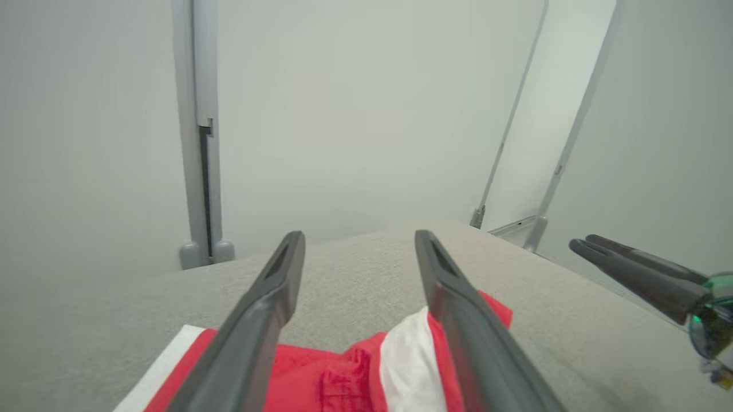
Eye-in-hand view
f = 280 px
Which one is closer up, the point at column 390, row 23 or the point at column 169, row 110? Reply in plain English. The point at column 169, row 110 is in front.
The point at column 460, row 140 — depth? A rough figure will do. Reply in plain English. The camera is 97 centimeters from the point at column 460, row 140.
how far away is the point at column 410, row 305 from the camera in this shot
A rough figure will do. Reply in plain English. 34 centimeters.
